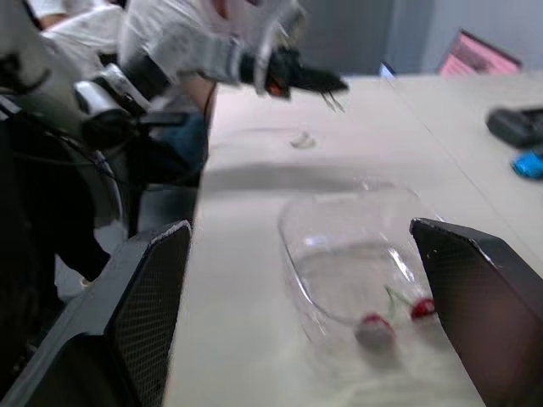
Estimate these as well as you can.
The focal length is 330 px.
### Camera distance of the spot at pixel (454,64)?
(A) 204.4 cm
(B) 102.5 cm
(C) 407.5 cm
B

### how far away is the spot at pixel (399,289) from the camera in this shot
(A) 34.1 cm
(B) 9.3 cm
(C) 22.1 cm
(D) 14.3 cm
A

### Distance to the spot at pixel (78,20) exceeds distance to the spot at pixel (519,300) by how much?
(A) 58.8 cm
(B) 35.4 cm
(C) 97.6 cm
C

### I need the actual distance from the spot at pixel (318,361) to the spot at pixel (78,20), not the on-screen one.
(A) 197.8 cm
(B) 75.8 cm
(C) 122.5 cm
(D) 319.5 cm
C

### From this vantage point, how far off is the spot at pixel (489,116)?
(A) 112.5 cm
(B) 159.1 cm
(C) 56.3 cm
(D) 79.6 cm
C

